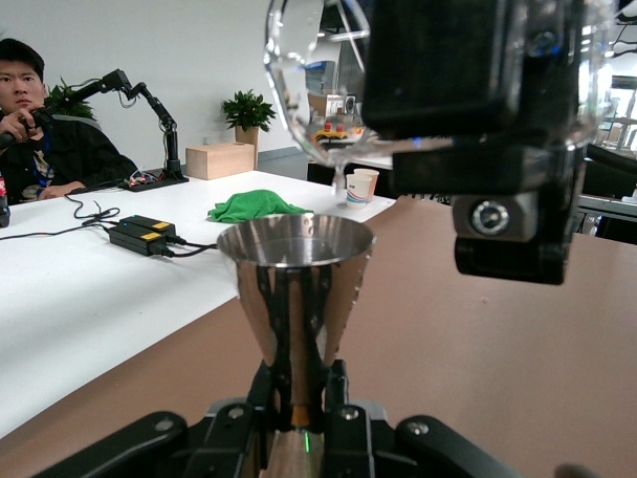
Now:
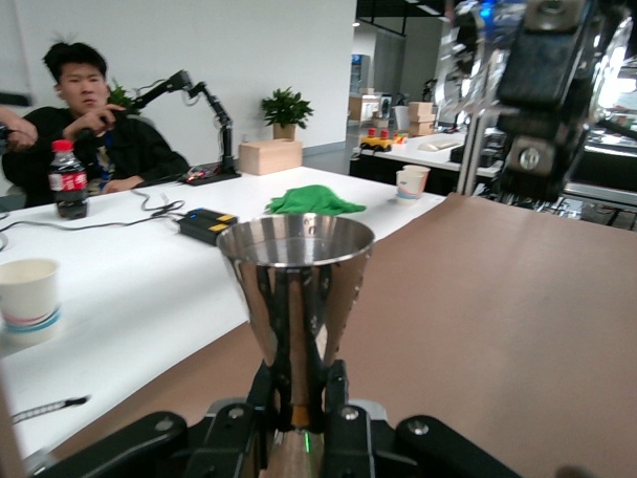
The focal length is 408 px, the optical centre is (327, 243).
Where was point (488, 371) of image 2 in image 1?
[416, 382]
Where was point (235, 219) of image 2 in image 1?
[172, 226]
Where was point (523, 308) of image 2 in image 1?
[459, 313]
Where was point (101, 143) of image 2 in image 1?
[38, 147]
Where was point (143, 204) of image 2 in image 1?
[74, 212]
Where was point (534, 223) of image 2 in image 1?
hidden
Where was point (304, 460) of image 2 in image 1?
moved
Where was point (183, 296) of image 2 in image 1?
[102, 311]
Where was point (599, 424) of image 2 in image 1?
[521, 432]
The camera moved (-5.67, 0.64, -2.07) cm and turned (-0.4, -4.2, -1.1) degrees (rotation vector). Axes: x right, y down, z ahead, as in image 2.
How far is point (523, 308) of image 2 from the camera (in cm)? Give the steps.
Match in image 1: (459, 313)
Lens distortion: small
Without the rotation = (459, 313) rotated by (0.4, 4.2, 1.1) degrees = (491, 315)
Disparity in x = 491 − 523 = -32 px
Pixels from centre = 491 − 327 = 164 px
Depth = (focal length × move right − pixels from centre × move ahead) / disparity = (408 × (-5.67) − 164 × (-2.07)) / (-32) = (-2313.36 − (-339.48)) / (-32) = -1973.88 / (-32) = 61.7 cm
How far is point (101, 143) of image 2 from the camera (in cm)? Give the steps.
Match in image 1: (38, 147)
Lens distortion: small
Without the rotation = (38, 147) rotated by (0.4, 4.2, 1.1) degrees = (82, 144)
Disparity in x = 82 − 101 = -19 px
Pixels from centre = 82 − 327 = -245 px
Depth = (focal length × move right − pixels from centre × move ahead) / disparity = (408 × (-5.67) − (-245) × (-2.07)) / (-19) = (-2313.36 − 507.15) / (-19) = -2820.51 / (-19) = 148.4 cm
